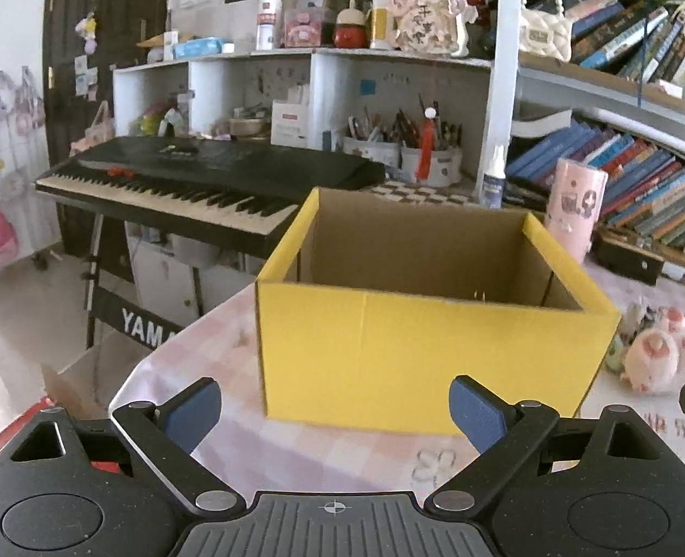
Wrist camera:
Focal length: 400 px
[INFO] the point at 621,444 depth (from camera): 7.4 cm
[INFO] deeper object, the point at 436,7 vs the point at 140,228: the point at 140,228
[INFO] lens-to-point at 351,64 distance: 94.3 cm
